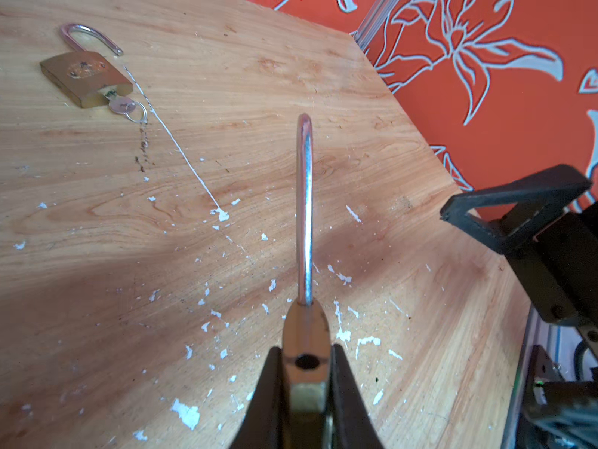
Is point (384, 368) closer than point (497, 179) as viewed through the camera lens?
Yes

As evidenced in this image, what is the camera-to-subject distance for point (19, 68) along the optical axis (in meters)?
0.201

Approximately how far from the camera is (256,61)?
14.73 inches

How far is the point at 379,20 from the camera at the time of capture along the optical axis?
0.658 meters

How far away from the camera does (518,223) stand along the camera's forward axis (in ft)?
0.549

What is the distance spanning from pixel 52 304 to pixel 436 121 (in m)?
0.754

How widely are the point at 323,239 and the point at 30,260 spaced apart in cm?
23.3

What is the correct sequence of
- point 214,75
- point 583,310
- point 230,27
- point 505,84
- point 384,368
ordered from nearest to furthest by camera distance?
point 583,310 < point 384,368 < point 214,75 < point 230,27 < point 505,84

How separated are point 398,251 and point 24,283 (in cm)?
35.9

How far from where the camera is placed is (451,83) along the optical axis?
1.933 feet

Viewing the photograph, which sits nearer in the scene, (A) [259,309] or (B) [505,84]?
(A) [259,309]

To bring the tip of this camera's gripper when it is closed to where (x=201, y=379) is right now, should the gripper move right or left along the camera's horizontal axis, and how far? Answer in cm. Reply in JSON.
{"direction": "left", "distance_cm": 6.7}

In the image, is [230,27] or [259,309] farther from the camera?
[230,27]

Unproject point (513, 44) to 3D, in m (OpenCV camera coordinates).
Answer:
(0.441, -0.345, 0.495)

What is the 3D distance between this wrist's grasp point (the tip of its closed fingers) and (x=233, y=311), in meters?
0.123

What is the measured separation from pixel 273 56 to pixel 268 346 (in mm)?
404

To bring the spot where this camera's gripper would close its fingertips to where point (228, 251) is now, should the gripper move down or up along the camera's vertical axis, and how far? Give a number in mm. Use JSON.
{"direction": "up", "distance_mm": 26}

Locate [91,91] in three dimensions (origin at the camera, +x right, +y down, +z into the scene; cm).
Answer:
(-17.3, -10.4, 20.8)

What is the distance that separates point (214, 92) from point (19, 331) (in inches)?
10.36

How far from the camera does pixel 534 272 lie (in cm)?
16.8

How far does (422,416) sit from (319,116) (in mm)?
379

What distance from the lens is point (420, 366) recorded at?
279mm

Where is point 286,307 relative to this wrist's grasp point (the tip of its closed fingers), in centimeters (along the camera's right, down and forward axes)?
(-1.1, 2.2, 13.5)

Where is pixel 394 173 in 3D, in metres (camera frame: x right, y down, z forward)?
(0.170, -0.086, 0.442)

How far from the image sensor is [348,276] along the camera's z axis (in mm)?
282

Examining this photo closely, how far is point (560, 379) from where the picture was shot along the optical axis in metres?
0.401

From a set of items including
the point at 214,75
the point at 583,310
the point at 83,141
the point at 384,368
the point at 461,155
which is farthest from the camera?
the point at 461,155
